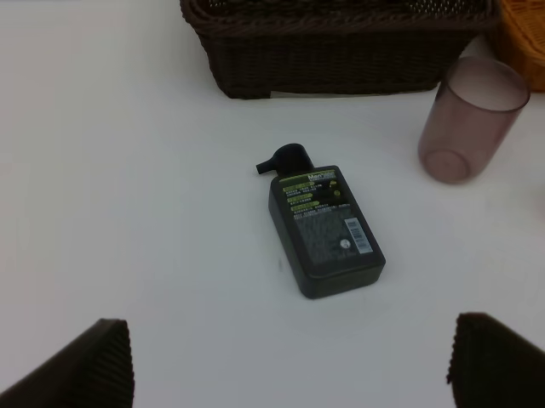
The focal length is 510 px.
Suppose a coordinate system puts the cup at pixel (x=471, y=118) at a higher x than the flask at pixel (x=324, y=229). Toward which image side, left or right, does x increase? Right.
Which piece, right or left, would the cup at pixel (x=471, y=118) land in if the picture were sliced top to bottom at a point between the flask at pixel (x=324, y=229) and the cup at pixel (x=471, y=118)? Right.
